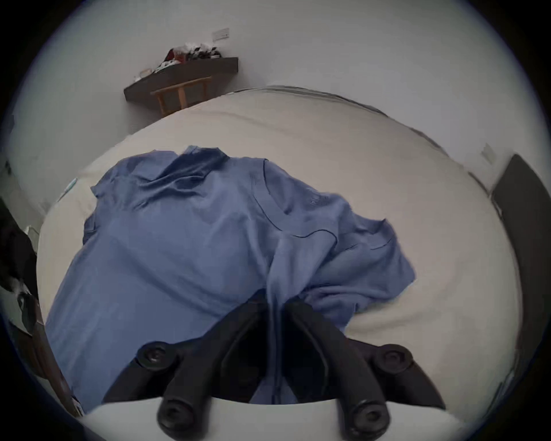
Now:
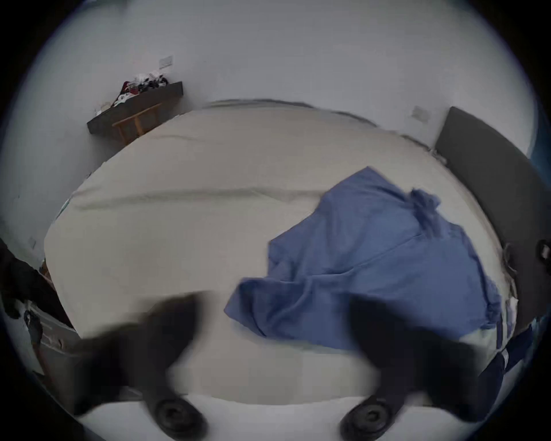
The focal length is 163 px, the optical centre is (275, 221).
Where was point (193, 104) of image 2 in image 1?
[250, 83]
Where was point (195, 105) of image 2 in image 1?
[252, 85]
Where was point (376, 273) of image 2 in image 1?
out of view
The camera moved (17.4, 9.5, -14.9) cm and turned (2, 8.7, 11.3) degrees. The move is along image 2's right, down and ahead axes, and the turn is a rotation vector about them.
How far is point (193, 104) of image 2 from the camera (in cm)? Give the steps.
Same point in image 1: (250, 83)
Lens distortion: too large to triangulate
Depth ~ 110.0 cm
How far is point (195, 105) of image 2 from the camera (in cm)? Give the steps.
Same point in image 1: (252, 85)
Lens distortion: too large to triangulate
Depth ~ 110.9 cm
